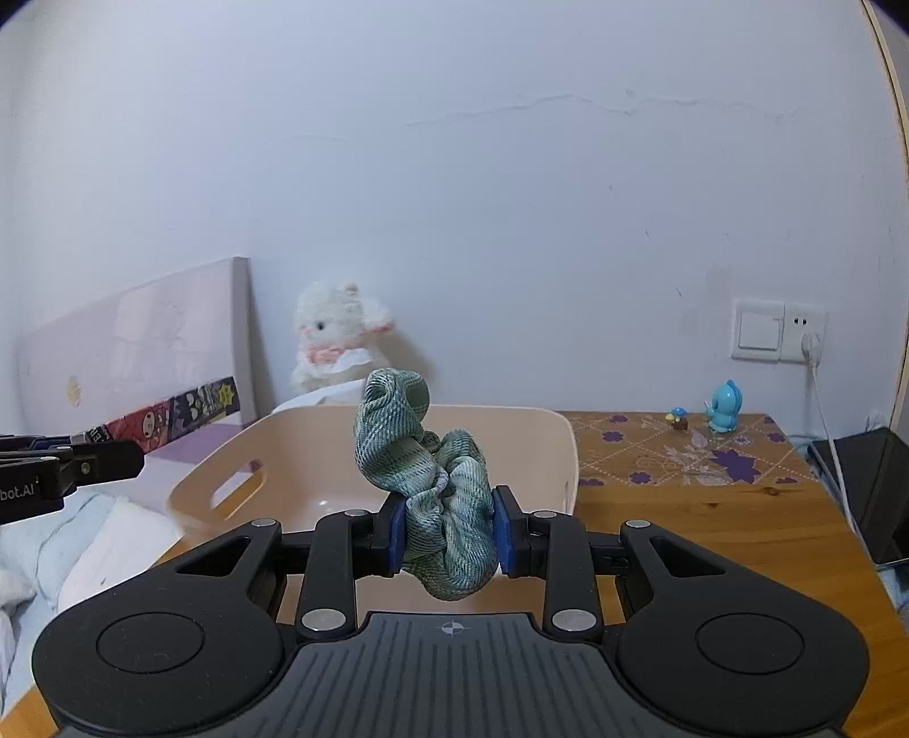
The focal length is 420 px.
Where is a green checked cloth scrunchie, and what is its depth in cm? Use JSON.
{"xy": [443, 482], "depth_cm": 13.3}
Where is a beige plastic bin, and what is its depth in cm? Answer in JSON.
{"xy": [311, 477], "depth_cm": 44.3}
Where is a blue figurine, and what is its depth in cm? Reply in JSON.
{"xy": [727, 398], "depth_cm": 49.4}
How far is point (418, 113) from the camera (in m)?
0.522
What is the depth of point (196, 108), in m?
0.586
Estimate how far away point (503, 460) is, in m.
0.390
